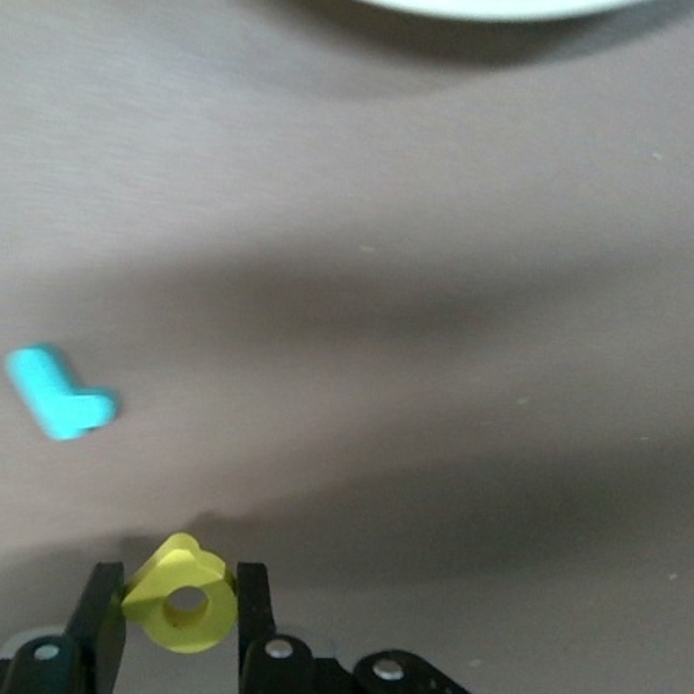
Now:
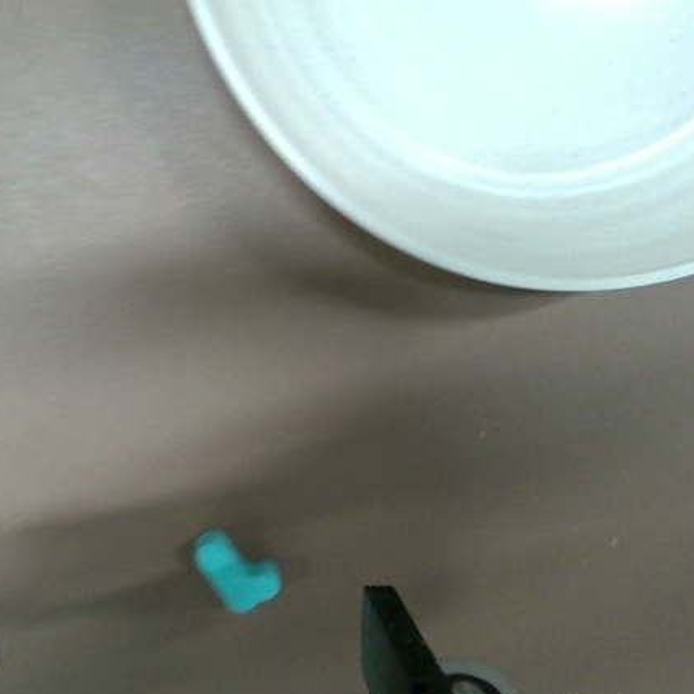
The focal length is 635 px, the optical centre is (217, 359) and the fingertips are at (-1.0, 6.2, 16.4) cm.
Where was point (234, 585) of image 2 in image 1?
[54, 403]
